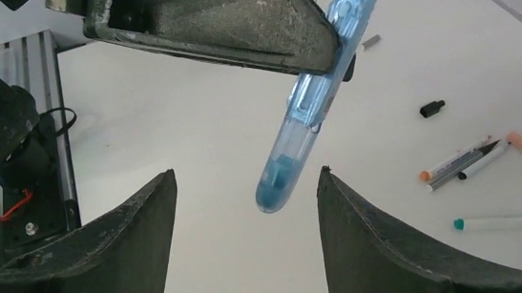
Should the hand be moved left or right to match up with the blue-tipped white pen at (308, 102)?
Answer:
It's right for the blue-tipped white pen at (308, 102).
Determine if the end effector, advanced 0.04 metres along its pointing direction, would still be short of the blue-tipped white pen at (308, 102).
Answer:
No.
